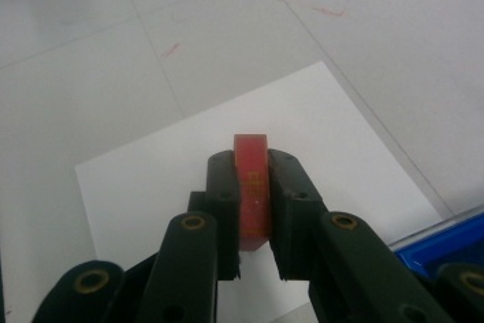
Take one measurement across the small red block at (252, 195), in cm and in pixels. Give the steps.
Actual size ≈ 3.9 cm
Endpoints: (250, 135), (255, 250)
Size in pixels = sqrt((255 - 250)^2 + (250 - 135)^2) = 115 px
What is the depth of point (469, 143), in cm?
14.4
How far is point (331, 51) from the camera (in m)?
0.174
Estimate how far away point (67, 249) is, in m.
0.140
